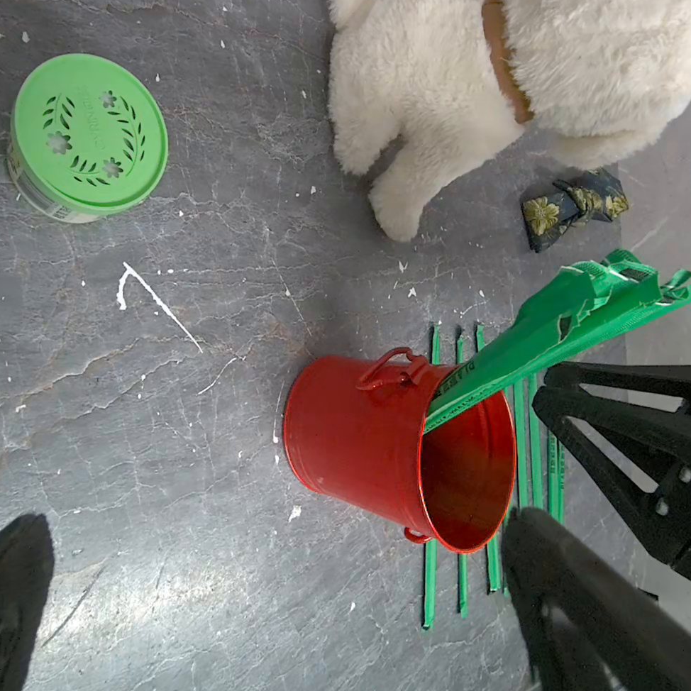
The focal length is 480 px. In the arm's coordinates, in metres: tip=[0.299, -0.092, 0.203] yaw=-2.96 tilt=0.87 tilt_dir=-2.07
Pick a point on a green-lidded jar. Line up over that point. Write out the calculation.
Green-lidded jar: pixel (89, 132)
Spot straight below the gripper: (63, 434)
Offset right in the image ≈ -0.010 m (measured parallel to the ground, though from here the point appears right of the landing spot)
Offset up in the image ≈ 0.129 m
Image right, in the arm's axes = (cos(yaw), sin(yaw)) = (cos(-2.96), sin(-2.96)) = (-0.984, -0.181)
Image up, in the arm's axes = (-sin(yaw), cos(yaw)) = (0.181, -0.984)
Move = offset right · image right + offset up · image up = -0.010 · (-0.984, -0.181) + 0.129 · (0.181, -0.984) = (0.033, -0.125) m
Goal = tip + move = (0.299, -0.092) + (0.033, -0.125) = (0.332, -0.217) m
Distance to move = √(0.033² + (-0.125)²) = 0.129 m
Lined up before moving (within 0.02 m)? 0.129 ≥ 0.02, so no
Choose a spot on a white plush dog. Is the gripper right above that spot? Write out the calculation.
White plush dog: pixel (586, 52)
Spot straight below the gripper: (63, 434)
Offset right in the image ≈ 0.225 m
Offset up in the image ≈ 0.195 m
Image right, in the arm's axes = (cos(yaw), sin(yaw)) = (cos(-2.96), sin(-2.96)) = (-0.984, -0.181)
Image up, in the arm's axes = (-sin(yaw), cos(yaw)) = (0.181, -0.984)
Move = offset right · image right + offset up · image up = 0.225 · (-0.984, -0.181) + 0.195 · (0.181, -0.984) = (-0.186, -0.233) m
Goal = tip + move = (0.299, -0.092) + (-0.186, -0.233) = (0.113, -0.325) m
Distance to move = √((-0.186)² + (-0.233)²) = 0.298 m
Lined up (within 0.02 m)? 0.298 ≥ 0.02, so no
